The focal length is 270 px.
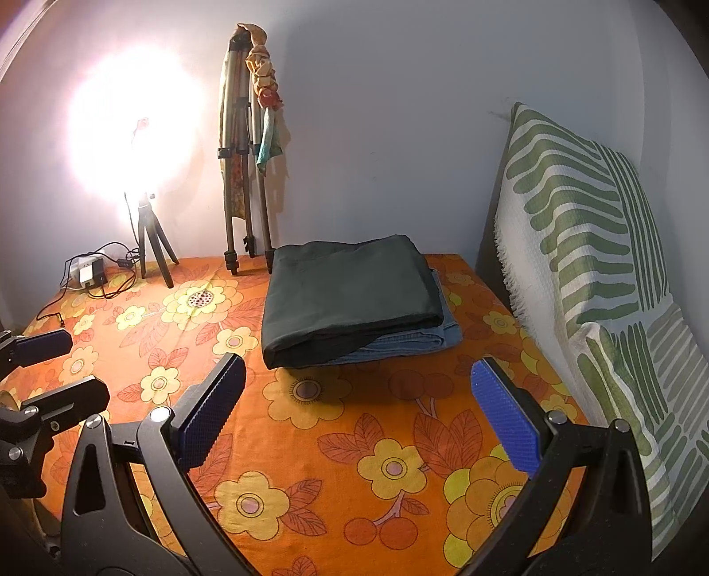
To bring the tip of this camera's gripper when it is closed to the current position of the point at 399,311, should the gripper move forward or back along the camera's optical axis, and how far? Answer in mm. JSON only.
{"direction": "forward", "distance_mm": 184}

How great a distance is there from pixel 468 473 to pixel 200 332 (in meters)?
0.41

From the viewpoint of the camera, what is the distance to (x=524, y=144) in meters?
0.44

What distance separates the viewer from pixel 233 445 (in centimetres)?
23.4

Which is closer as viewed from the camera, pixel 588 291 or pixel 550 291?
pixel 588 291

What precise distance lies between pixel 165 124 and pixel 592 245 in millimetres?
856

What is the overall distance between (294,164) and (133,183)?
0.37 metres

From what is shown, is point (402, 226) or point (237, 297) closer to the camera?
point (237, 297)

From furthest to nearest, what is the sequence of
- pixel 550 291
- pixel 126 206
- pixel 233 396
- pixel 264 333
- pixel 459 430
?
1. pixel 126 206
2. pixel 550 291
3. pixel 264 333
4. pixel 459 430
5. pixel 233 396

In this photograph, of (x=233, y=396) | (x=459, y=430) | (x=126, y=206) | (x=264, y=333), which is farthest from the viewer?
(x=126, y=206)

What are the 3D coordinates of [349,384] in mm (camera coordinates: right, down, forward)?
(-9, 127, 322)

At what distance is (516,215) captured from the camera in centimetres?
48.2

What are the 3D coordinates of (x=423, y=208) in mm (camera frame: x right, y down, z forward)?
(151, -167, 596)

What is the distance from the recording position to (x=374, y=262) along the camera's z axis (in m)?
0.42

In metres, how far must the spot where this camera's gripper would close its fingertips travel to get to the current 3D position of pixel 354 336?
0.20

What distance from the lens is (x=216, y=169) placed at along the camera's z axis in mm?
491

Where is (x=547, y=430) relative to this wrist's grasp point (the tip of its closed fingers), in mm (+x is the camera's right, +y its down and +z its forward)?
(51, 4, -76)

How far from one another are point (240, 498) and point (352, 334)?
22.6 centimetres

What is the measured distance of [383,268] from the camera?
15.63 inches

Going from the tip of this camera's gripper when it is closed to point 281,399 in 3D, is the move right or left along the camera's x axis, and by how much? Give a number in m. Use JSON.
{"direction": "left", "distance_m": 0.090}

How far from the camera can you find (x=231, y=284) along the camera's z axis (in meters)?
0.50

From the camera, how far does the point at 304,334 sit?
294mm

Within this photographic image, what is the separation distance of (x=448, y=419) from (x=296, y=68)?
628 mm

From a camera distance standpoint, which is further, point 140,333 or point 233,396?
point 140,333

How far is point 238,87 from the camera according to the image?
0.35 metres

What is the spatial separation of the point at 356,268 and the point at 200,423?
0.36 metres

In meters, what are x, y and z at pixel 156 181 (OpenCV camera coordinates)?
(-0.460, -0.229, 0.476)
